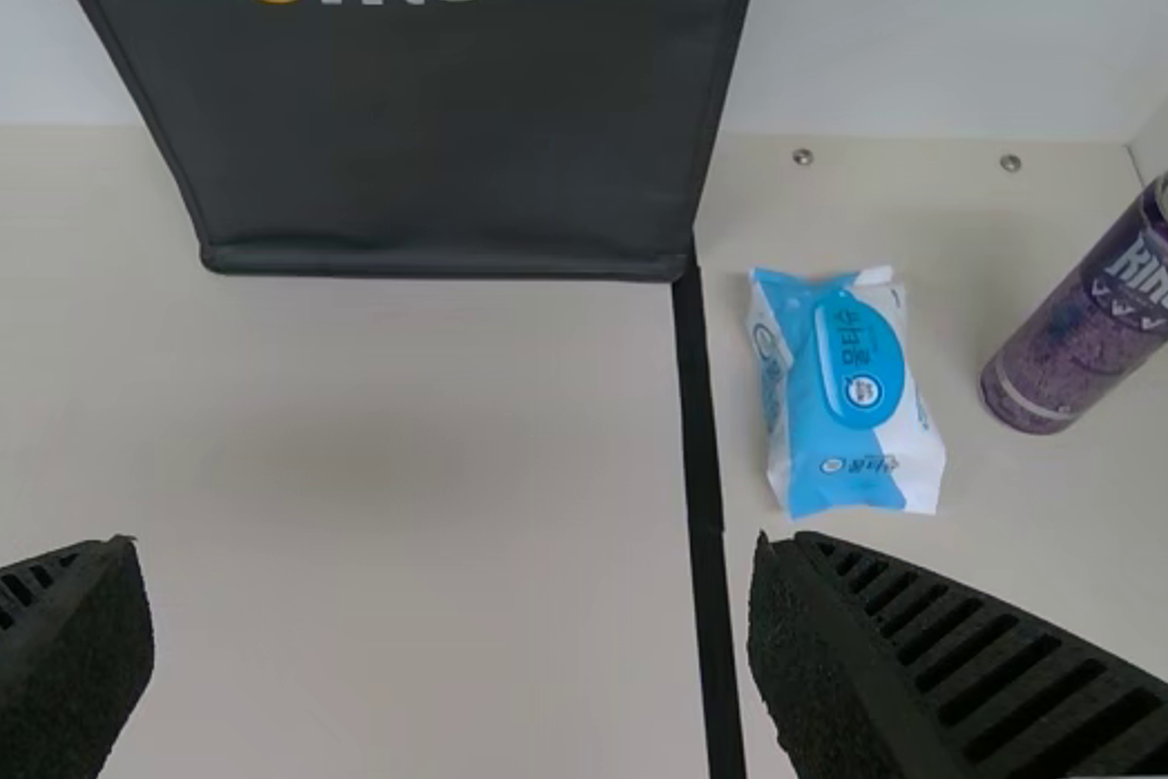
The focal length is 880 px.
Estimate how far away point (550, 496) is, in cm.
47.6
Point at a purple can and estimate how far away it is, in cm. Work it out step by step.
Pixel: (1153, 271)
Edge pixels: (1083, 263), (1164, 343)
Span in pixels = sqrt((1164 - 1083)^2 + (343 - 263)^2) = 114 px
Actual span ≈ 5.3 cm
Depth = focal length * actual span / span in pixels = 880 * 5.3 / 114 = 40.9 cm
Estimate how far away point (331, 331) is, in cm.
51.8
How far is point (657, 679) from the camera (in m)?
0.435
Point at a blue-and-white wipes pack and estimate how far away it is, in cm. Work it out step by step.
Pixel: (856, 438)
Edge pixels: (831, 279), (861, 502)
Span in pixels = sqrt((861 - 831)^2 + (502 - 279)^2) = 225 px
Actual span ≈ 12.4 cm
Depth = focal length * actual span / span in pixels = 880 * 12.4 / 225 = 48.5 cm
